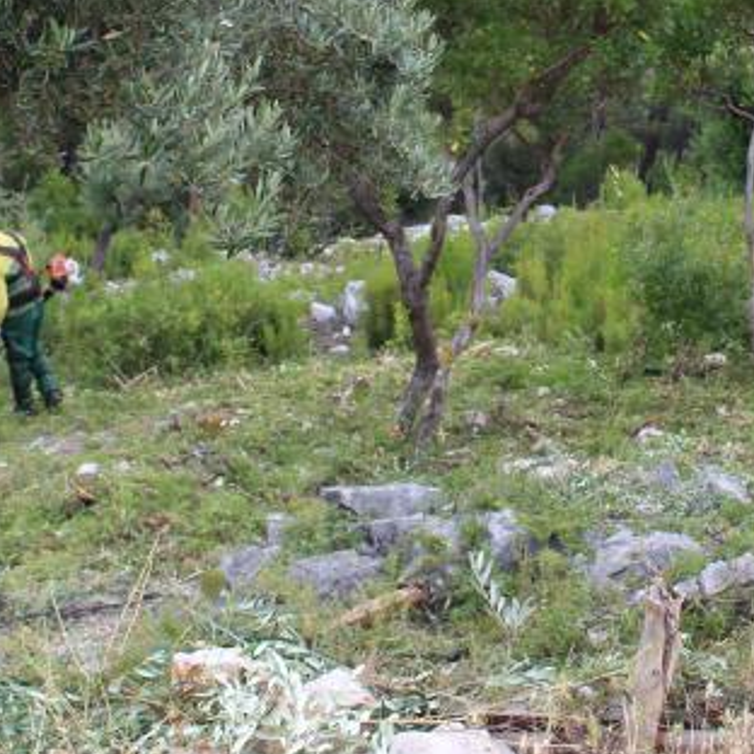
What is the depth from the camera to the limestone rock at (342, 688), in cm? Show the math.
Edges: (301, 702), (371, 690)
Physical size across the view: about 24.6 cm
Size in the image = sqrt((371 - 301)^2 + (702 - 690)^2) = 71 px
Focal length: about 1690 px
Distance = focal length * physical size / size in the image = 1690 * 24.6 / 71 = 585.5 cm
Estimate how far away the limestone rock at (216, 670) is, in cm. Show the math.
Edges: (169, 671), (252, 660)
Physical size across the view: about 28.8 cm
Size in the image = sqrt((252 - 169)^2 + (671 - 660)^2) = 84 px
Distance = focal length * physical size / size in the image = 1690 * 28.8 / 84 = 579.4 cm
